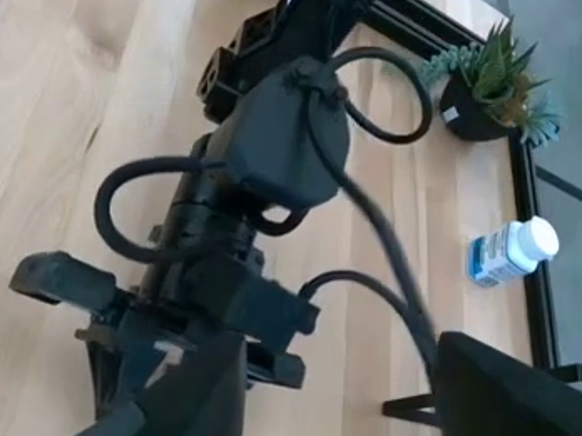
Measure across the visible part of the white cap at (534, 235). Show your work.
Actual span ≈ 4.0 cm
Endpoints: (523, 225), (553, 254)
Span in pixels = √((553 − 523)² + (254 − 225)²) = 42 px
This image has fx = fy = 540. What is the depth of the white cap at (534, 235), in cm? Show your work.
Depth = focal length × actual span / span in pixels = 540 × 4.0 / 42 = 51.4 cm
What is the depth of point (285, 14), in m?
0.31
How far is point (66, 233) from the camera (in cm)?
37.3
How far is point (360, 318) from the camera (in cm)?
47.9
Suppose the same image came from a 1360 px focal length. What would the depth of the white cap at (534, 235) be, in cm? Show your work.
Depth = focal length × actual span / span in pixels = 1360 × 4.0 / 42 = 129.5 cm
